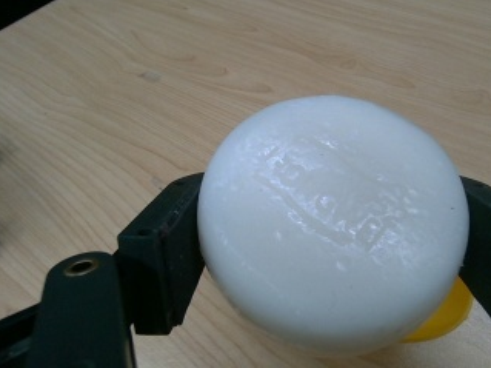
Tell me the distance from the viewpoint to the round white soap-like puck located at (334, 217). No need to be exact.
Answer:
7 centimeters or so.
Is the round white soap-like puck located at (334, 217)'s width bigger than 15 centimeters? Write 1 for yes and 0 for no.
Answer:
0
